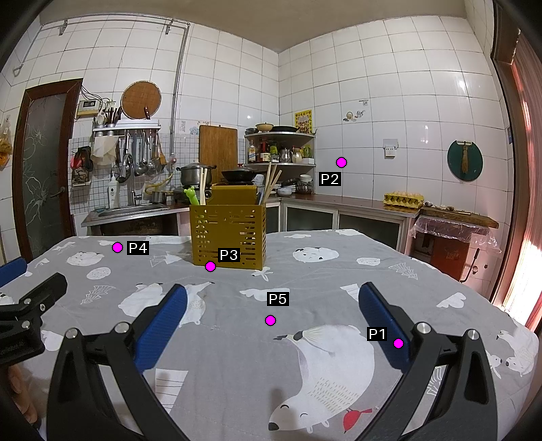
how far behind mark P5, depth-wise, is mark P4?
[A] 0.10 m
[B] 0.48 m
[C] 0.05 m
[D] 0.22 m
[D] 0.22 m

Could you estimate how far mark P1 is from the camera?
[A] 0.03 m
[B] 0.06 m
[B] 0.06 m

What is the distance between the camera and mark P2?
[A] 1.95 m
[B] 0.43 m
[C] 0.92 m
[A] 1.95 m

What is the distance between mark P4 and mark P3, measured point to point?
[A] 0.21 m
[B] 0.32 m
[B] 0.32 m

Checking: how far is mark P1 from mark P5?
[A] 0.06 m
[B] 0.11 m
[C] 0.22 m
[C] 0.22 m

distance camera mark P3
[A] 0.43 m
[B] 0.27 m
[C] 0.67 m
[A] 0.43 m

